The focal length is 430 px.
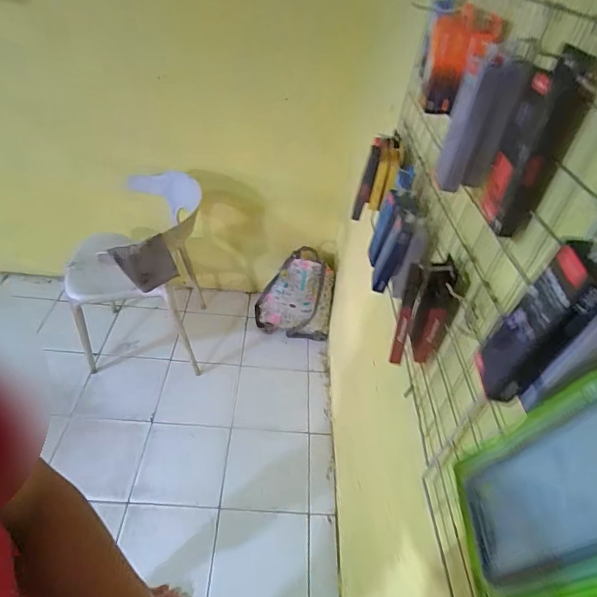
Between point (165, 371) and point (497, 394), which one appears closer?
point (497, 394)

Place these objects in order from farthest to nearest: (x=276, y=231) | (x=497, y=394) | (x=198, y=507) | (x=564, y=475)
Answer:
1. (x=276, y=231)
2. (x=198, y=507)
3. (x=497, y=394)
4. (x=564, y=475)

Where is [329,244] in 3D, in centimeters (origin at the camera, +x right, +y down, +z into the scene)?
(14.7, -25.5, 200.3)

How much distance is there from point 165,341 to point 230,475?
0.63 meters

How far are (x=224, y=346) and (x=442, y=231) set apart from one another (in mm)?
1344

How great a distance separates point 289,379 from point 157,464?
2.014ft

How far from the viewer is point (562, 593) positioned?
9.52 inches

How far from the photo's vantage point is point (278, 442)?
161.8 centimetres

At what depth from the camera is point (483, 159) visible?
548 millimetres

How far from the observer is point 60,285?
206.1 cm

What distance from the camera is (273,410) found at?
67.61 inches

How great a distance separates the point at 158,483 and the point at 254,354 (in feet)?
2.12

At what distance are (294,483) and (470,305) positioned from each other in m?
1.14

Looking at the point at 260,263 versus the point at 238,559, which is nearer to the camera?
the point at 238,559

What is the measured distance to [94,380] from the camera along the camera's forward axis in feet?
5.49

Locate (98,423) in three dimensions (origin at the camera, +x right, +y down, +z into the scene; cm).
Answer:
(-73.5, 45.9, 157.1)

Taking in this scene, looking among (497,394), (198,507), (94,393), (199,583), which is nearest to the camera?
(497,394)

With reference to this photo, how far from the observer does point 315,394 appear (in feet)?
5.86

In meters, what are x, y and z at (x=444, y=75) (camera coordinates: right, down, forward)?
(0.202, -0.310, 0.592)

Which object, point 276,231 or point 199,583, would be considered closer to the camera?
point 199,583

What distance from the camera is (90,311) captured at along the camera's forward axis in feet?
6.10

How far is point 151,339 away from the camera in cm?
182.1

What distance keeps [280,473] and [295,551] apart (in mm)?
255
